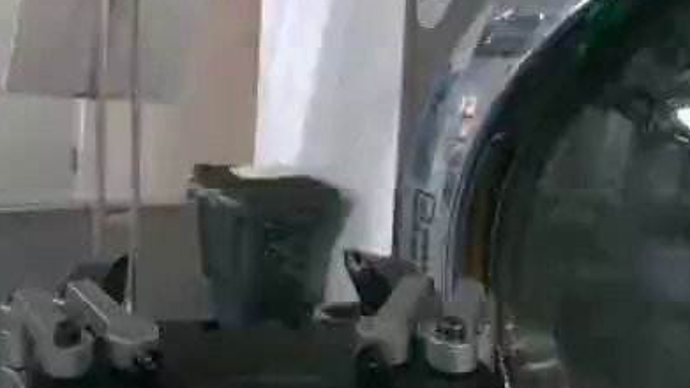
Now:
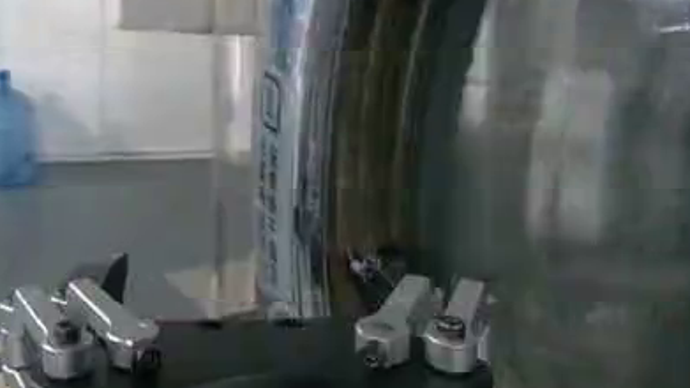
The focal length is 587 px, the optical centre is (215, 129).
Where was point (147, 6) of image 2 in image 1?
[33, 71]
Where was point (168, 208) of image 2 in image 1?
[23, 264]
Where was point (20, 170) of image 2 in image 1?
out of view
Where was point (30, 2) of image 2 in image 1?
out of view
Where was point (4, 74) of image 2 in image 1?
out of view
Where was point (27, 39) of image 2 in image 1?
out of view
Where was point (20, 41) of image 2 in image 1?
out of view
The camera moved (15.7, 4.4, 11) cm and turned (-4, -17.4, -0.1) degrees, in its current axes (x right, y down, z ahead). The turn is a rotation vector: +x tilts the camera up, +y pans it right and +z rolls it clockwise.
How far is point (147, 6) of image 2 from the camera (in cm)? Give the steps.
Same point in image 1: (33, 71)
Lens distortion: small
With the camera's turn undone = (33, 71) rotated by (4, 17.4, 0.1) degrees = (216, 32)
Disparity in x = 216 - 147 = 69 px
Pixels from centre = 216 - 215 = 1 px
Depth = (focal length * move right - pixels from centre * move ahead) / disparity = (587 * 15.7 - 1 * 11) / 69 = (9215.9 - 11) / 69 = 9204.9 / 69 = 133.4 cm
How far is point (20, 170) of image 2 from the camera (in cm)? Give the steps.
Same point in image 1: out of view, so can't triangulate
Depth by eye ~ 274.2 cm
